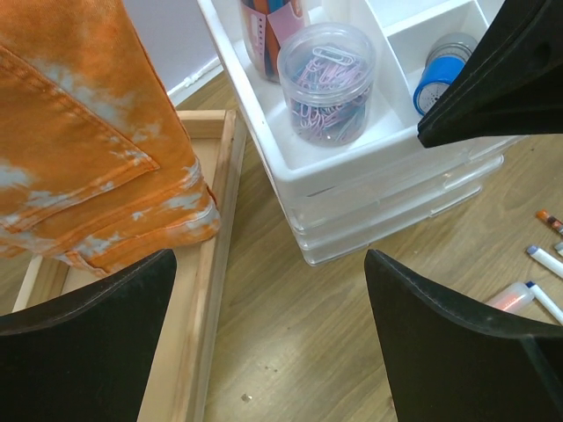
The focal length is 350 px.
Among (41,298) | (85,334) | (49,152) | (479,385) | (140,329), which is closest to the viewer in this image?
(479,385)

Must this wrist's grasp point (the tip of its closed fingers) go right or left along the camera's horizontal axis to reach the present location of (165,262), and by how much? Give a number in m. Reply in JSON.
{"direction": "left", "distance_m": 0.042}

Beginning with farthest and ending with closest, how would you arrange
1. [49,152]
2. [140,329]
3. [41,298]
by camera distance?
1. [41,298]
2. [49,152]
3. [140,329]

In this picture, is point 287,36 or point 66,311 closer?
point 66,311

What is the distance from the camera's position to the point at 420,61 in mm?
250

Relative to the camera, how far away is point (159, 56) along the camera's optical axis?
522 millimetres

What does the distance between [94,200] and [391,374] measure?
0.919ft

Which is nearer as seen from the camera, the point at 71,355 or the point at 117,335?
the point at 71,355

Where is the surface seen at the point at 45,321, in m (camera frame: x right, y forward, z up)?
(-0.054, 0.076, -0.024)

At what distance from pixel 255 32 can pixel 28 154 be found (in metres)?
0.18

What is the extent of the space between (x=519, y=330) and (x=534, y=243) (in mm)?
408

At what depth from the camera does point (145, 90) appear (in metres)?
0.22

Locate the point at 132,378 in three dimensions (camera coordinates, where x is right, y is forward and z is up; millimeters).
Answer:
(-49, 110, -52)

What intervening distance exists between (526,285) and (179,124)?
392 mm

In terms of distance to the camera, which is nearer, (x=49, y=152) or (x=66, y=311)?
(x=66, y=311)

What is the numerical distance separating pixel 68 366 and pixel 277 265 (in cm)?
35.5

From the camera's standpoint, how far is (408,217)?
0.40m

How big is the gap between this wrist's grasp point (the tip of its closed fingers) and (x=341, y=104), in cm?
11.3

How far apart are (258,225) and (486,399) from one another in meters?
0.40

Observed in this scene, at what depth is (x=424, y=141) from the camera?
185 mm

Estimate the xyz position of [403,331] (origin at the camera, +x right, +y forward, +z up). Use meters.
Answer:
(0.036, 0.105, -0.036)

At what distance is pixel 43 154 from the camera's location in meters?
0.24

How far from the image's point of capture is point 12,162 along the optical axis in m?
0.24

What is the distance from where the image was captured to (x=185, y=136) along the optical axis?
28.2cm

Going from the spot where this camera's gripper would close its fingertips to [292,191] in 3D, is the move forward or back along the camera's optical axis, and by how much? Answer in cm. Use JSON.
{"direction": "forward", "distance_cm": 7.8}

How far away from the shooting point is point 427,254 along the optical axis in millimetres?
407

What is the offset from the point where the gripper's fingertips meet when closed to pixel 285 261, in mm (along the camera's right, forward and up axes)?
(8, 281, -39)
